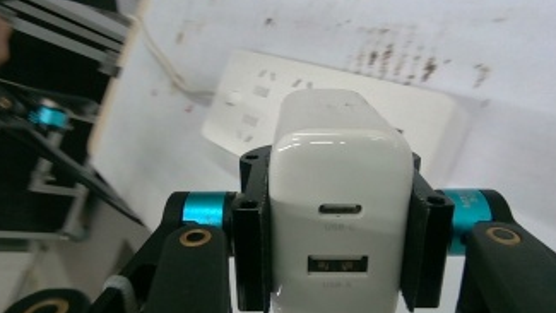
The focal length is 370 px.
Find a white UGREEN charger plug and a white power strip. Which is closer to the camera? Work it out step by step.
White UGREEN charger plug: at (341, 161), depth ~ 7.8 cm
White power strip: at (260, 77), depth ~ 30.5 cm
Compare the depths: 7.8 < 30.5
Answer: white UGREEN charger plug
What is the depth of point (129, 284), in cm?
6.7
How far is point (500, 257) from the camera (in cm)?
6.4
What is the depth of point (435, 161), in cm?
20.1
